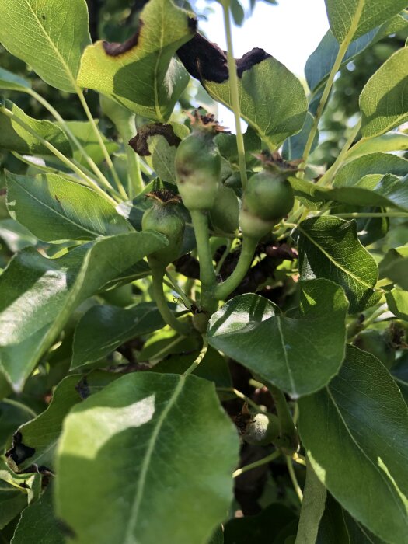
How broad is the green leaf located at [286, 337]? 3.3cm
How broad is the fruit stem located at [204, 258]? 0.4cm
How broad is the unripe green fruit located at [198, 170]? 1.1cm
